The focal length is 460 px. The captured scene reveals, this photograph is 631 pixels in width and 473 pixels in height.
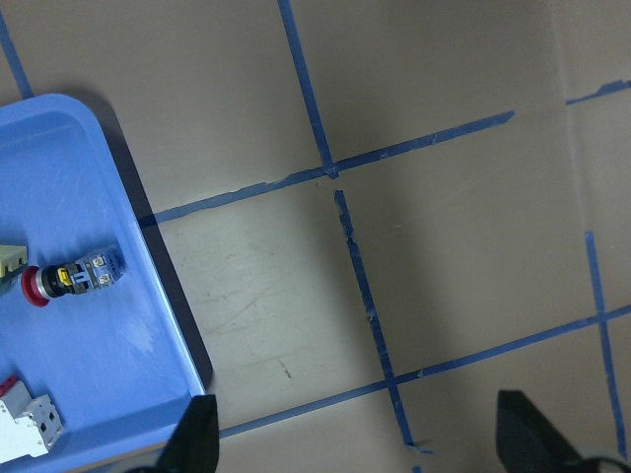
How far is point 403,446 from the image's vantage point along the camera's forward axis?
51.2 cm

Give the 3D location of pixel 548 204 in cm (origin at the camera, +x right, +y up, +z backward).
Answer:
(23.3, 3.4, -46.2)

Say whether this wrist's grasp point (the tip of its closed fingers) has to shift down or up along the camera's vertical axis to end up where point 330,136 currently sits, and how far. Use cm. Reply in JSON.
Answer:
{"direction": "up", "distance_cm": 15.3}

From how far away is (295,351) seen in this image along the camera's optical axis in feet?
1.556

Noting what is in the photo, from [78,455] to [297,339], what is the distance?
0.789ft

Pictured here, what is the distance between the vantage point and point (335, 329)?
473 mm

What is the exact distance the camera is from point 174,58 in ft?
1.317

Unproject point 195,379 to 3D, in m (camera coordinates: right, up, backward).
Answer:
(-0.117, -0.136, -0.438)

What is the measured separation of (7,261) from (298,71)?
0.307 m

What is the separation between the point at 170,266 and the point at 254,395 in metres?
0.163

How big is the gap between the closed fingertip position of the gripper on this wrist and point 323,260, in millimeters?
297

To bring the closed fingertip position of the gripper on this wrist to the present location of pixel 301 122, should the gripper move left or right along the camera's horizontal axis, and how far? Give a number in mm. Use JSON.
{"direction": "left", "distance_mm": 28}

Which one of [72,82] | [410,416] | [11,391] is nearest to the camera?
[72,82]

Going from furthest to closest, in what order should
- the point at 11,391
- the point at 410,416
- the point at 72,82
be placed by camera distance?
the point at 410,416 > the point at 11,391 > the point at 72,82

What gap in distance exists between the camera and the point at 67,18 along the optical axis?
0.387m

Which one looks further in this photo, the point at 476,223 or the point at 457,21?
the point at 476,223

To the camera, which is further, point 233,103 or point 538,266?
point 538,266

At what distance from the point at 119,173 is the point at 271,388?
263mm

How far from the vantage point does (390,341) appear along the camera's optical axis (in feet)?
1.579

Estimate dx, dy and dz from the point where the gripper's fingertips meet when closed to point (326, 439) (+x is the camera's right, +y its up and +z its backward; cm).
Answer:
(-0.3, -16.4, -34.1)

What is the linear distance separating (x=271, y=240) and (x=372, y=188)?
4.34 inches

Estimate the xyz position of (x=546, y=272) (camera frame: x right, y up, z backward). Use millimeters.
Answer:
(239, -36, -479)

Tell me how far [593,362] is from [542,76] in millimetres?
316

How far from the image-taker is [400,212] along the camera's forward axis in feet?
1.479

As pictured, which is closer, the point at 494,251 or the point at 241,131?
the point at 241,131

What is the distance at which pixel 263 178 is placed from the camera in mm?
432

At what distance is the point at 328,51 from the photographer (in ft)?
1.350
